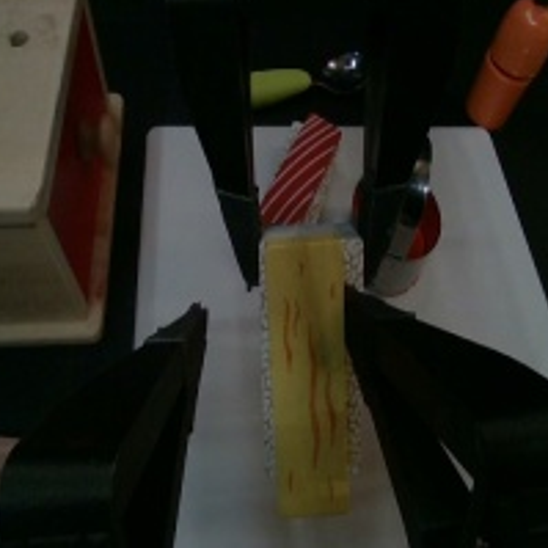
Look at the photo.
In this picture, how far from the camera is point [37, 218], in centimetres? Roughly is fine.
About 18 cm
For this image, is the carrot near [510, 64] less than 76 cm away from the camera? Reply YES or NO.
YES
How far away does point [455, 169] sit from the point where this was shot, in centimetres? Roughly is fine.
About 35 cm
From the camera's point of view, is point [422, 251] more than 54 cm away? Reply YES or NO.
NO
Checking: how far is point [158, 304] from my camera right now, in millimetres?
About 278 mm
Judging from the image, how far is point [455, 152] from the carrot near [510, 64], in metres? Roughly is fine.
About 0.06 m
